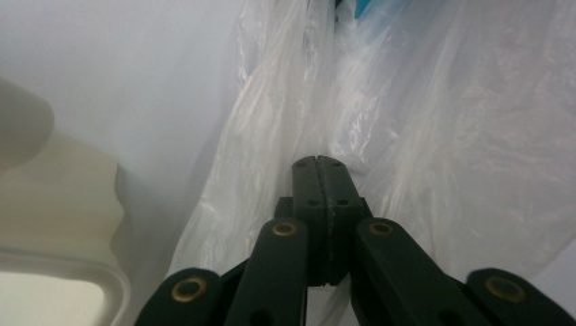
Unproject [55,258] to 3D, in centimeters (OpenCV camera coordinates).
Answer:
(-5.6, 2.3, 7.0)

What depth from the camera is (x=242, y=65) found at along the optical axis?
0.123 meters

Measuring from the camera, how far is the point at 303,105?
120 mm

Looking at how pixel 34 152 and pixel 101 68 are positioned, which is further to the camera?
pixel 101 68

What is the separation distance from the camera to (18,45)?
6.05 inches

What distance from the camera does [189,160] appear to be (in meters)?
0.126

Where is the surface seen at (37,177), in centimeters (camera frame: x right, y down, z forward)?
(-7.0, 0.4, 8.1)

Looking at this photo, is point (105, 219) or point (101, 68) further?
point (101, 68)

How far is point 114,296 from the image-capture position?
88 mm

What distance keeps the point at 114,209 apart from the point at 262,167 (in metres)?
0.062

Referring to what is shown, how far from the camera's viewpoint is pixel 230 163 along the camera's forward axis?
0.350 ft

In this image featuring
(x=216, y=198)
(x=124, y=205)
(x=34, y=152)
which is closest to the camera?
(x=34, y=152)

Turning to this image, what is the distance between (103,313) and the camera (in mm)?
88

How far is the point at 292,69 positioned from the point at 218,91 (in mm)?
35

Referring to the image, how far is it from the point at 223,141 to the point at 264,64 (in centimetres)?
3.7

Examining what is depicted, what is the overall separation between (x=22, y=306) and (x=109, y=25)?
0.134m

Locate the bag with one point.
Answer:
[435, 136]

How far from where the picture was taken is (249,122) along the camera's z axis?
11.3cm
